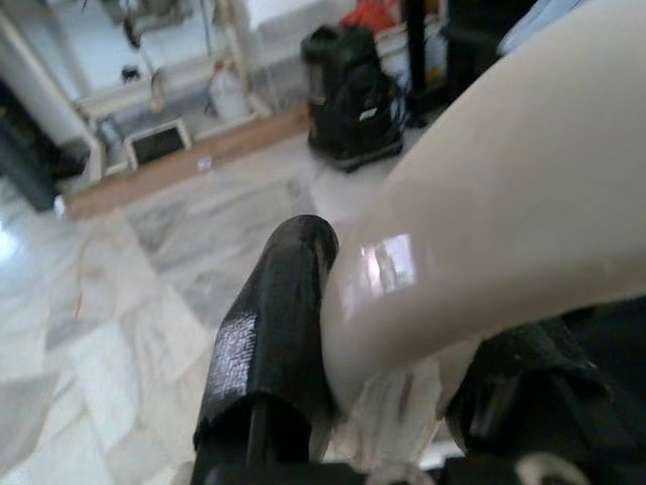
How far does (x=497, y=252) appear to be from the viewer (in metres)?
0.061

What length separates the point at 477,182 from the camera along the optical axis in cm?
6.3

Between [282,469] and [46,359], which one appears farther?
[46,359]

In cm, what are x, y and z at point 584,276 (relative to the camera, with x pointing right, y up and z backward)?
(3.7, -0.5, -5.8)

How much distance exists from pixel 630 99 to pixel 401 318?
4.7cm

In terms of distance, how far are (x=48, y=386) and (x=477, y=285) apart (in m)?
1.219

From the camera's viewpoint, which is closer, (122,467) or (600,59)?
(600,59)

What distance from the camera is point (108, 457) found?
0.849 metres

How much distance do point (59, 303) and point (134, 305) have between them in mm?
261

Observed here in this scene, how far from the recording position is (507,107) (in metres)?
0.063

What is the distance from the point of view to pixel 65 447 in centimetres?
88.2

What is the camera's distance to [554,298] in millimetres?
60

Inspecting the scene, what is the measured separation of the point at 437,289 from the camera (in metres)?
0.066

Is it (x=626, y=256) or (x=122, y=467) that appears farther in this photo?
(x=122, y=467)

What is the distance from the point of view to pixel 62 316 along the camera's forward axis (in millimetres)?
1164

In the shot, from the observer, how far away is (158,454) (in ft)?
2.737

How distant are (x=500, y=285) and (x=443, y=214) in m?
0.014

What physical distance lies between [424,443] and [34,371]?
1259mm

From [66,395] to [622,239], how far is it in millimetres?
1185

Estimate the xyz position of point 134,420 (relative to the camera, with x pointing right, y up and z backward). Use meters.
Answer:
(-0.413, -0.398, -0.894)

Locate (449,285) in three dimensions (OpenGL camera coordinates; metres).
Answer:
(0.020, -0.007, -0.065)
